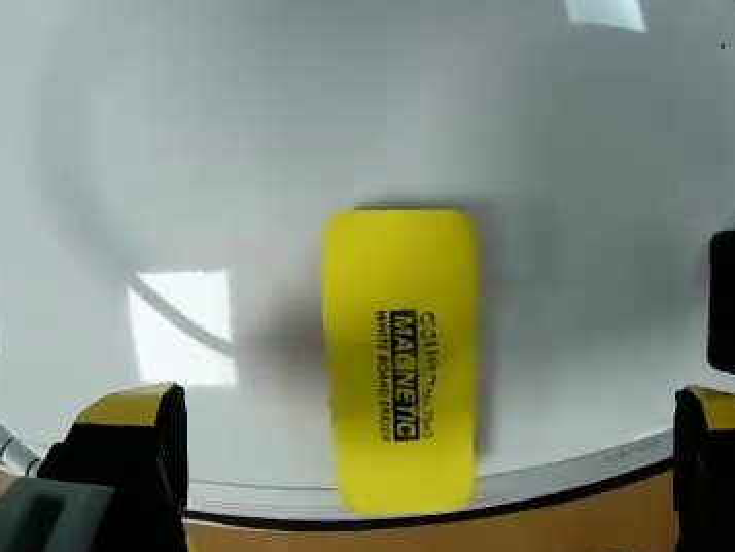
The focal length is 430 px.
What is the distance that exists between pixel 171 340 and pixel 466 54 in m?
0.168

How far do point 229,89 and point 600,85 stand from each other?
0.159 meters

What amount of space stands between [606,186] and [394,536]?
0.625ft

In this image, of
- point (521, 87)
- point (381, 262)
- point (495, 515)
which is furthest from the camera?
point (495, 515)

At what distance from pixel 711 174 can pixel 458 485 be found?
0.185 meters

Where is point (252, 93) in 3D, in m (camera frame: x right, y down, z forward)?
(-0.048, -0.070, 0.157)

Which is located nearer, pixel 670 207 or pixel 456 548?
pixel 670 207

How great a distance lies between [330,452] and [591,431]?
114 millimetres

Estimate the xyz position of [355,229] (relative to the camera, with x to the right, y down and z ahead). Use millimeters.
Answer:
(-4, -14, 135)

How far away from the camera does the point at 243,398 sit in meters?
0.167

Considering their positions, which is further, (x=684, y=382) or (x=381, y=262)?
(x=684, y=382)

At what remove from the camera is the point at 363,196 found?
161 millimetres

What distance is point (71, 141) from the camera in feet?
0.519

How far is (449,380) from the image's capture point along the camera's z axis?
5.43 inches

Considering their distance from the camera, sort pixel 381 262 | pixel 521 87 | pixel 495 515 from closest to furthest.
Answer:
pixel 381 262
pixel 521 87
pixel 495 515

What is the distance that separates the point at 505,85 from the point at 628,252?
9.0 cm

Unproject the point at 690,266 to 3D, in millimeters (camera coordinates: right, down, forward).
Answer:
(151, 1, 164)

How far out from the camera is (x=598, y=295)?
0.539 ft

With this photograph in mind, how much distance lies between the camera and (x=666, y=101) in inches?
6.19

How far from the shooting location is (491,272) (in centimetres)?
16.3

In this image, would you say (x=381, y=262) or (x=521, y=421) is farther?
(x=521, y=421)

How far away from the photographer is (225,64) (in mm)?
156

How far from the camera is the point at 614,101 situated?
15.8 cm
